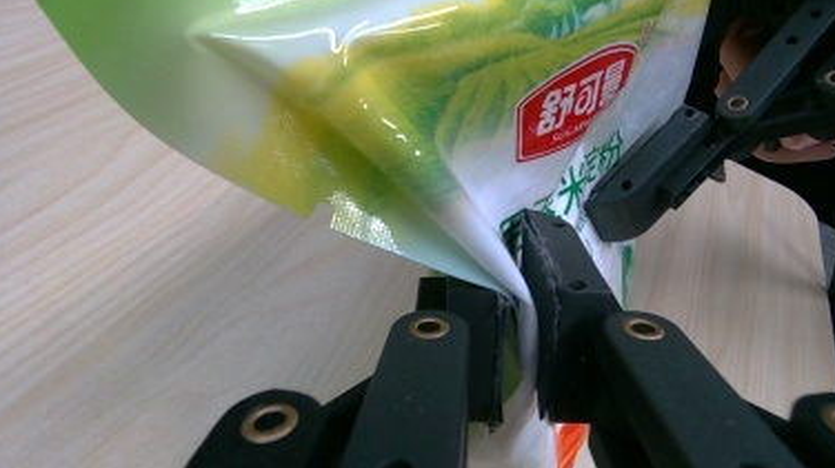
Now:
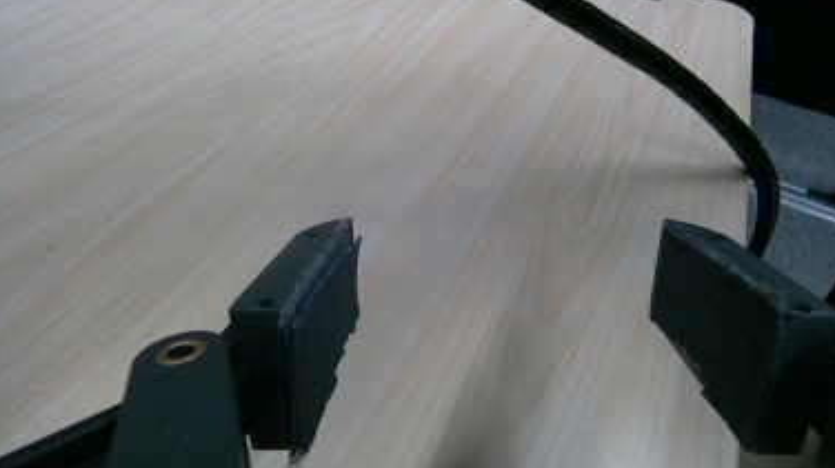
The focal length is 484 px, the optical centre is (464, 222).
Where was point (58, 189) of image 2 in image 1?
out of view
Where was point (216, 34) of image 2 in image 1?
[218, 225]
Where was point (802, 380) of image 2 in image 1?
on the gripper
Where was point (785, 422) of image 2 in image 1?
on the gripper
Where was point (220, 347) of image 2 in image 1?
on the gripper
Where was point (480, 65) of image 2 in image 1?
hidden
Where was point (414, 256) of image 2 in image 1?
out of view
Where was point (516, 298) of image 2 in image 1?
out of view
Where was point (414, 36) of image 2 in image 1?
hidden
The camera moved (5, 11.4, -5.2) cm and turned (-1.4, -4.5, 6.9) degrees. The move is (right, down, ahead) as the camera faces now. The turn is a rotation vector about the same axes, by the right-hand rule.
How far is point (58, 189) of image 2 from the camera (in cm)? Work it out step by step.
Match in image 1: out of view, so can't triangulate
Depth by eye ≈ 18.7 cm
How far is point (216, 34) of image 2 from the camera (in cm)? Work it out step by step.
Match in image 1: (218, 225)
Lens distortion: small
Without the rotation = (218, 225) rotated by (1.4, 4.5, -6.9) degrees = (265, 240)
Parallax in y = 240 - 34 = 206 px
Pixels from centre = 240 - 222 = 18 px
Depth = (focal length · move down - pixels from centre · move ahead) / parallax = (484 · 11.4 - 18 · (-5.2)) / 206 = (5517.6 - (-93.6)) / 206 = 5611.2 / 206 = 27.2 cm
